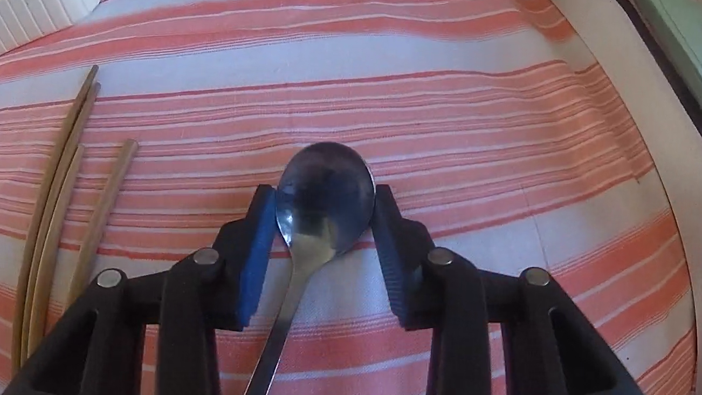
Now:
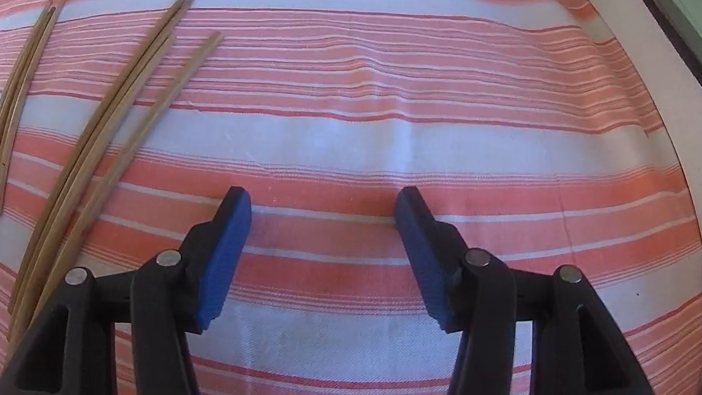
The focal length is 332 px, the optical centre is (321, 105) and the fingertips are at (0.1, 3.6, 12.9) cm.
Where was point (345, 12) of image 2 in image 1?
[282, 85]
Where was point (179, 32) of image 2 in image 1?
[88, 138]
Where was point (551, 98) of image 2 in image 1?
[539, 166]
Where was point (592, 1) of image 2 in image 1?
[567, 16]
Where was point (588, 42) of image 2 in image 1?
[572, 79]
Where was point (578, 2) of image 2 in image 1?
[552, 18]
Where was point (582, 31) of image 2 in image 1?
[564, 65]
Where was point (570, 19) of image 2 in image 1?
[548, 48]
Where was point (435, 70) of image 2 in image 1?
[401, 161]
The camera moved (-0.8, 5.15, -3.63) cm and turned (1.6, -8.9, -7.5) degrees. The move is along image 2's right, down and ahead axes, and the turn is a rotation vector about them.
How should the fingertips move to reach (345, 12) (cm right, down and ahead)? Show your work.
In image 1: (282, 85)
Lens distortion: small
Corrected for the turn = (282, 85) rotated by (-1.6, 8.9, 7.5) degrees = (336, 93)
Shift in y = 93 - 12 = 81 px
Pixels from centre = 93 - 105 = -12 px
Depth = (focal length · move down - pixels from centre · move ahead) / shift = (332 · 5.15 - (-12) · (-3.63)) / 81 = (1709.8 - 43.56) / 81 = 1666.24 / 81 = 20.6 cm
Right of the camera ≈ 1.5 cm
Down from the camera ≈ -6.0 cm
Offset = (right, down, depth) - fingertips = (1.5, -6.0, 20.6) - (0.1, 3.6, 12.9) = (1.4, -9.6, 7.7) cm
Is that point where the fingertips would close? no
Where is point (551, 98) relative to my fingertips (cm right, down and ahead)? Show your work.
In image 1: (539, 166)
Lens distortion: too large to triangulate
Depth by eye ≈ 15.0 cm
Right of the camera ≈ 12.6 cm
Down from the camera ≈ -0.4 cm
Offset = (right, down, depth) - fingertips = (12.6, -0.4, 15.0) - (0.1, 3.6, 12.9) = (12.5, -4.0, 2.1) cm
Is that point where the fingertips would close? no
